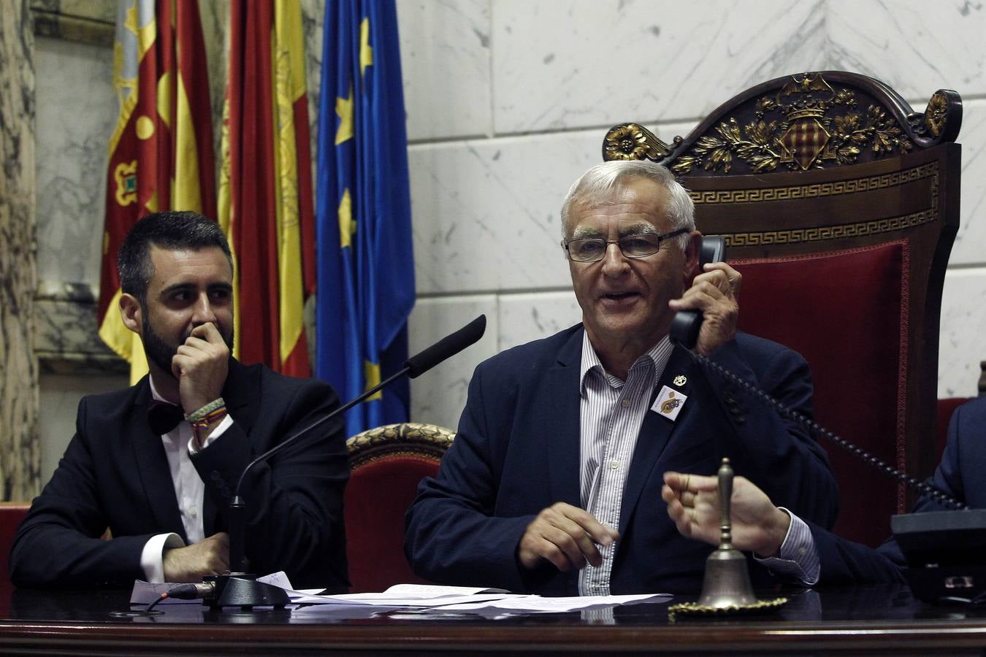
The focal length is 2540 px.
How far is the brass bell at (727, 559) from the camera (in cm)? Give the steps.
Opposite edges: (729, 462), (708, 608)
Real span ≈ 18.1 cm
Apparent span = √((729 - 708)² + (608 - 462)²) = 148 px
Depth = focal length × real span / apparent span = 2540 × 18.1 / 148 = 310.6 cm
